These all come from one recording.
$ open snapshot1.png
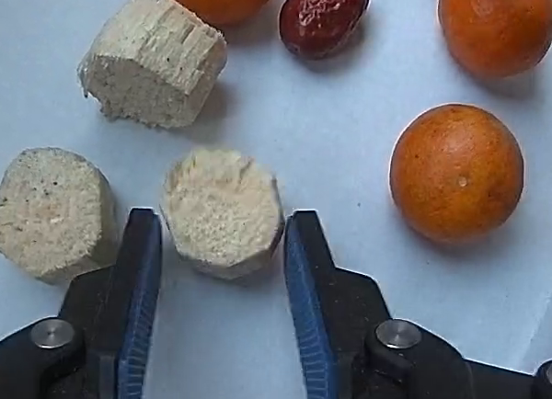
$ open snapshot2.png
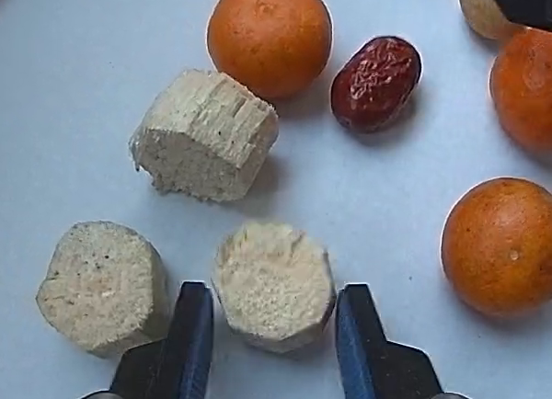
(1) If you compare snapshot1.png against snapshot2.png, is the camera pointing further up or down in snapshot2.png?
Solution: Up
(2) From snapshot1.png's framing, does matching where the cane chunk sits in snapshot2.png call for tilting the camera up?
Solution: Yes
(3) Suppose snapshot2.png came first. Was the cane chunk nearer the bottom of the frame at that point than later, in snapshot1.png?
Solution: Yes
